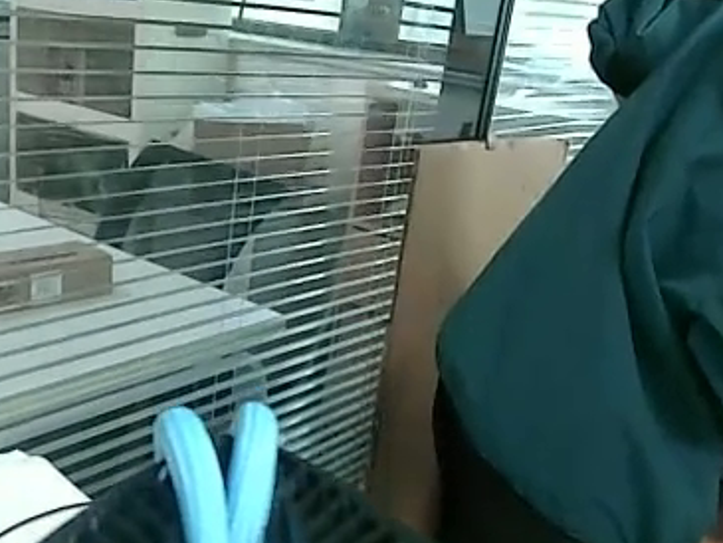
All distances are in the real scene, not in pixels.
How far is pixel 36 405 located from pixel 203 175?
0.975 ft

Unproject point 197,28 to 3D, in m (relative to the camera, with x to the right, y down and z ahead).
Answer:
(-0.163, -0.240, 0.891)

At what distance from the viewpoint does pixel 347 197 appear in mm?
1174

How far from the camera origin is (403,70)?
3.886 ft

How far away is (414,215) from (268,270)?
0.290 meters

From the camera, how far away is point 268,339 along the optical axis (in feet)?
3.711

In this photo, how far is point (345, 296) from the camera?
123.5 cm

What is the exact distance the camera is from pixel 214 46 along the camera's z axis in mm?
917

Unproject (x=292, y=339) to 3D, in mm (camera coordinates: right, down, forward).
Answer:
(-91, 90, 1169)

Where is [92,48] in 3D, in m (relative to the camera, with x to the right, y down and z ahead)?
(-0.240, -0.199, 0.795)

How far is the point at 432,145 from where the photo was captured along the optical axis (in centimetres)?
128.5

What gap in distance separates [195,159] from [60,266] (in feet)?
0.621

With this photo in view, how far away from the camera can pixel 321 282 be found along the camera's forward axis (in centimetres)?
118.4

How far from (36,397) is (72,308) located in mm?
95

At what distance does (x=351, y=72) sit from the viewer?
1.104 meters

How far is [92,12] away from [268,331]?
471 mm

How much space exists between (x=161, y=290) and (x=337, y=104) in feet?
1.068

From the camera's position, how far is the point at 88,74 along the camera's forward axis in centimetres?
80.1
